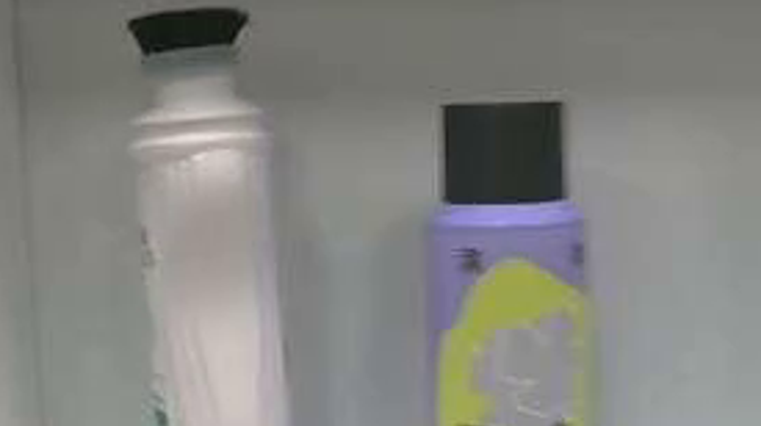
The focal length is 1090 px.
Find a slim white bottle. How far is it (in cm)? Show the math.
Location: (214, 319)
Endpoints: (147, 287), (276, 277)
Span in pixels = √((276 - 147)² + (287 - 277)²) = 129 px
Actual span ≈ 3.5 cm
Distance from the camera = focal length · actual span / span in pixels = 1090 · 3.5 / 129 = 29.6 cm
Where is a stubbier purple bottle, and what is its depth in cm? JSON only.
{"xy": [510, 330], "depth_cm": 28.6}
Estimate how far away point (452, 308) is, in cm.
29.0
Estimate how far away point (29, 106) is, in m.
0.339
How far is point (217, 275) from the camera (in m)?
0.288
